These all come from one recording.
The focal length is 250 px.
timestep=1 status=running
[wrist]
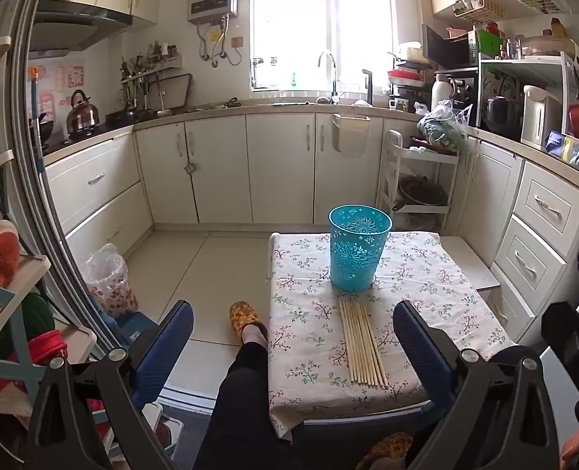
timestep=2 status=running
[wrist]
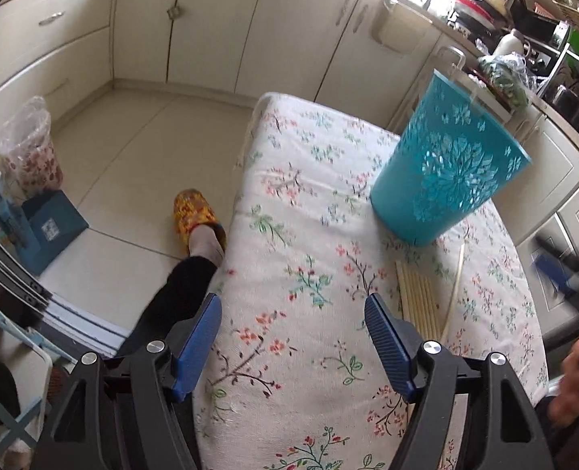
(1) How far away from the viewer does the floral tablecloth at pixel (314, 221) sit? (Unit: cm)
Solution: about 22.5 cm
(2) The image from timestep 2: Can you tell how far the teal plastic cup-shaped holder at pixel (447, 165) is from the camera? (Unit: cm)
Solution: about 17.2 cm
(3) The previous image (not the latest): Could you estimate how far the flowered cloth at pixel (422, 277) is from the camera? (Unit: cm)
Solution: about 56.5 cm
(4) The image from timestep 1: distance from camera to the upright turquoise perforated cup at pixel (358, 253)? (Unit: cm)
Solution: about 47.1 cm
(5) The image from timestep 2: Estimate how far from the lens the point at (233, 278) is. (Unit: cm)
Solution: about 17.3 cm
